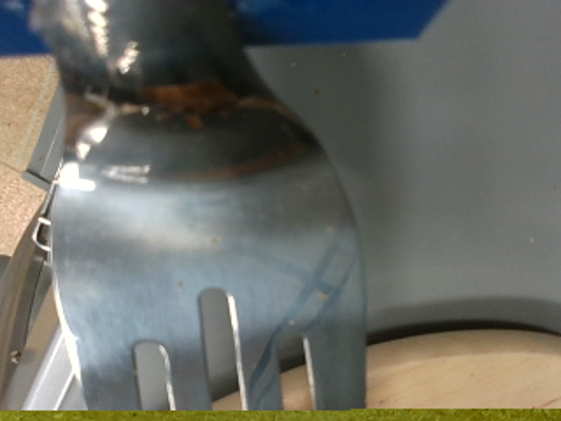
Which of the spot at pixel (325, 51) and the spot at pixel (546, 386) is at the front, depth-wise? spot at pixel (325, 51)
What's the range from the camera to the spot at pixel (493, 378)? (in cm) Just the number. 12.6
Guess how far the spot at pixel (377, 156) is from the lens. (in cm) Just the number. 11.8
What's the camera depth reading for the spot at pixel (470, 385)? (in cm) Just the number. 12.6
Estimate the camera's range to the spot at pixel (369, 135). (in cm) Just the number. 11.5
